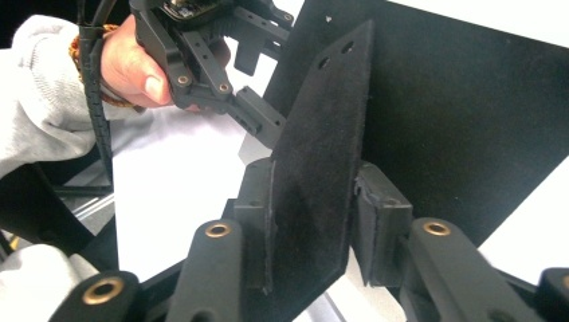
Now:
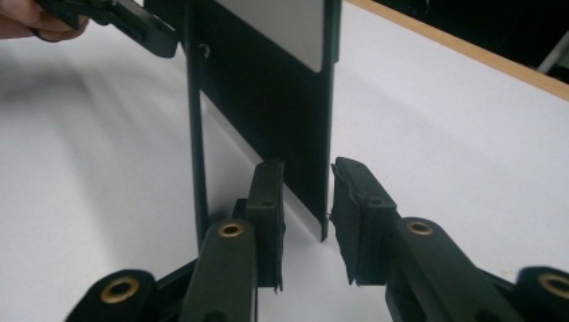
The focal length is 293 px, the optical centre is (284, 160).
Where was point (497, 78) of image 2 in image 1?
out of view
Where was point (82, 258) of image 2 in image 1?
hidden
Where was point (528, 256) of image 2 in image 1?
out of view
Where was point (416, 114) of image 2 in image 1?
out of view
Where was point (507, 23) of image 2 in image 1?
out of view
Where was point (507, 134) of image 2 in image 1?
out of view
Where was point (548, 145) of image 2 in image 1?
out of view
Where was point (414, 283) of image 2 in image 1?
on the gripper
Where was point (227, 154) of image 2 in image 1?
hidden
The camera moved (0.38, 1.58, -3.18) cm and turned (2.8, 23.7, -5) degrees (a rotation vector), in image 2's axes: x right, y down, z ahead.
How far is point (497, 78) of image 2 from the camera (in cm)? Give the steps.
Match in image 1: out of view, so can't triangulate
Depth ≈ 33.3 cm
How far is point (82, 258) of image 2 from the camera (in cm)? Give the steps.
Match in image 1: hidden, so can't triangulate
Depth ≈ 16.7 cm
